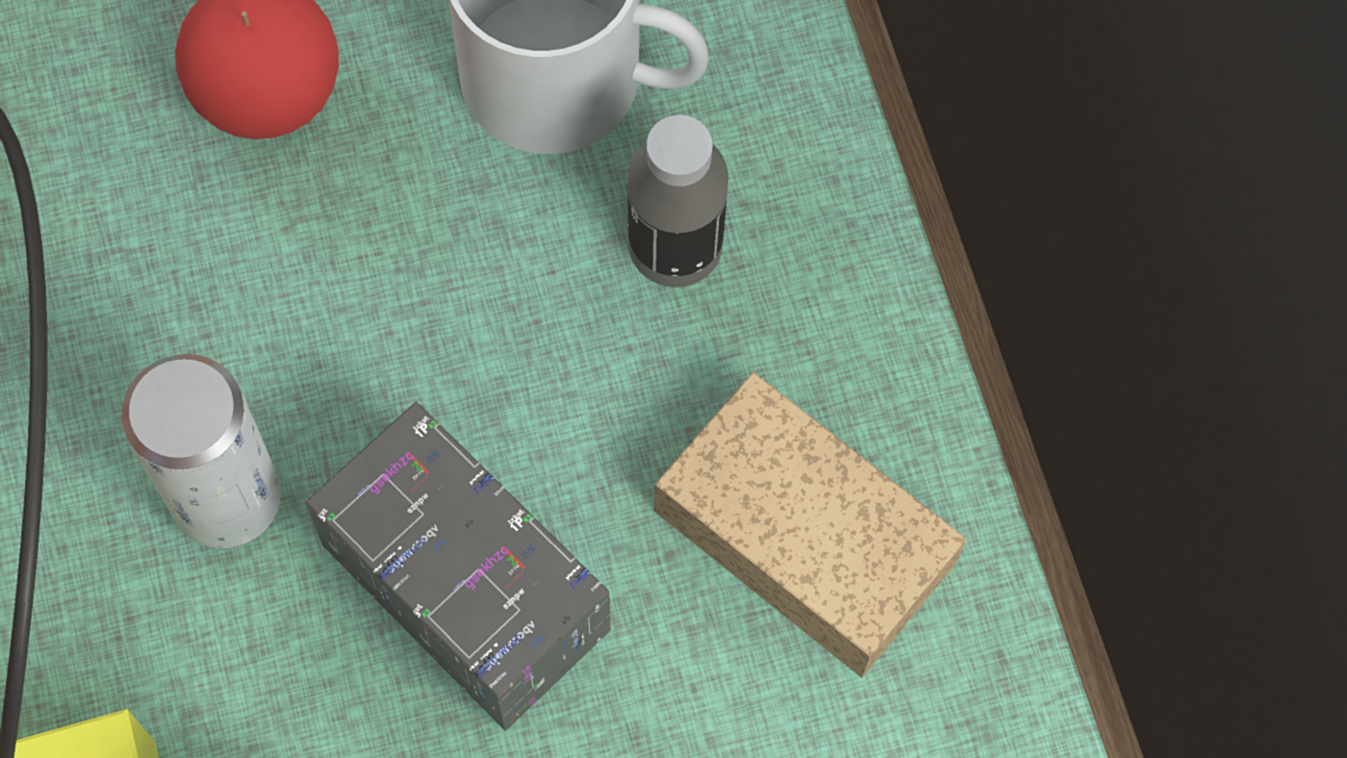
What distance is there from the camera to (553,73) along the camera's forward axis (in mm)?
1224

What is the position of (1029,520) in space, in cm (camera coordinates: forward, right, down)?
(201.5, 27.8, 11.1)

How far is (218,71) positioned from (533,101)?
0.500 ft

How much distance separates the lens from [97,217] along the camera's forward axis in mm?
1294

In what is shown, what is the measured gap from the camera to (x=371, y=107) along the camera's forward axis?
1316 mm

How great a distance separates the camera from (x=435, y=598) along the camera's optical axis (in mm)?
1155

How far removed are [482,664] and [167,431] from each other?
17.2 cm

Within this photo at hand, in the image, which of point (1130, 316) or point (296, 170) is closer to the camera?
point (296, 170)

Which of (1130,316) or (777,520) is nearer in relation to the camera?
(777,520)

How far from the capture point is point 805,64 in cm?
132.8

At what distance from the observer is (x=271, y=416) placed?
1.260 m

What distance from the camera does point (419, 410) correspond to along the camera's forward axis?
1.184 meters

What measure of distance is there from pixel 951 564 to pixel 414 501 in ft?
0.834

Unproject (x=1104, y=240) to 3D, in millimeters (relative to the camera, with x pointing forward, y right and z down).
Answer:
(1697, 283, -91)

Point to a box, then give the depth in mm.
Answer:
(807, 523), 1198 mm

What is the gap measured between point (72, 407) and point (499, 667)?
10.63 inches

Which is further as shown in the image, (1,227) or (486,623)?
(1,227)

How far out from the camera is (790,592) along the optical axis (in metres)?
1.188
